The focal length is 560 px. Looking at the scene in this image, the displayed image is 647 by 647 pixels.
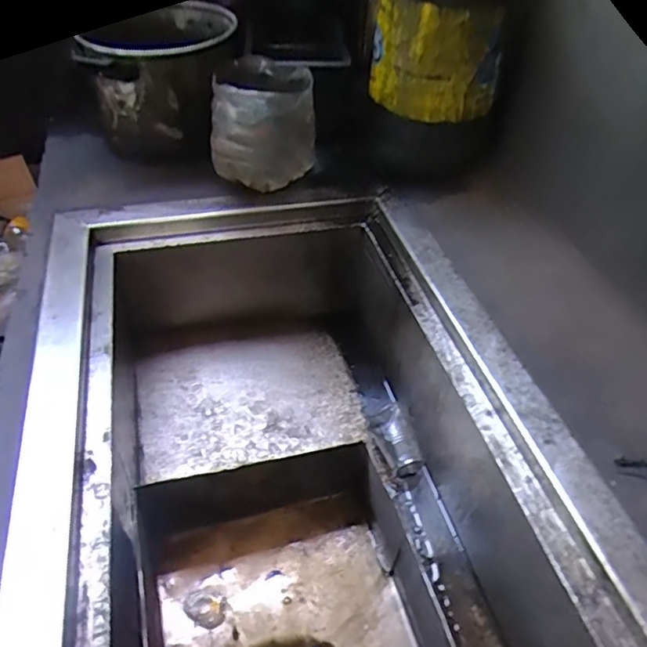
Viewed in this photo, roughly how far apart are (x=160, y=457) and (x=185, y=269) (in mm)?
275

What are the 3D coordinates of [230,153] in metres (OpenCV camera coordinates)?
(-0.138, -0.253, 0.841)

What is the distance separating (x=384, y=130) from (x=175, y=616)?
0.75 metres

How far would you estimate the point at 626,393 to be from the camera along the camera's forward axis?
61.8 cm

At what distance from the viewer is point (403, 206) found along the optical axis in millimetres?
883

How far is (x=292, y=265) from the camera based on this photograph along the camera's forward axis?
933mm

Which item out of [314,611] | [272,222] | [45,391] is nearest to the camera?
[314,611]

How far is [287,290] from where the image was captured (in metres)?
0.97

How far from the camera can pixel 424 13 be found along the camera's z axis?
739 millimetres

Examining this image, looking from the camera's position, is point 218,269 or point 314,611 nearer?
point 314,611

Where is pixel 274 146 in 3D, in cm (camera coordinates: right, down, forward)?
(-7.3, -26.5, 84.2)

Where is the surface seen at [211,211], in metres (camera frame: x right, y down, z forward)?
(-0.173, -0.174, 0.876)

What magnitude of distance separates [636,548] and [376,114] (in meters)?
0.70

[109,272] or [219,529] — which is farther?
[109,272]

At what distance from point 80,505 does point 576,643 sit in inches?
18.13

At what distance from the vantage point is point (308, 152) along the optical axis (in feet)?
2.89

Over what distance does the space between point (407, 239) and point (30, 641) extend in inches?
30.40

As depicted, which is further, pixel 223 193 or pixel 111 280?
pixel 223 193

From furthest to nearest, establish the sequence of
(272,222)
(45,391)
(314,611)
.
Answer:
1. (272,222)
2. (45,391)
3. (314,611)

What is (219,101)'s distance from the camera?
79.7 centimetres

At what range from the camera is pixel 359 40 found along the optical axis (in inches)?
37.68

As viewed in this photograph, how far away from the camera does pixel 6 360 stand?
63.5 cm

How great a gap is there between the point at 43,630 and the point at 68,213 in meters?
0.59
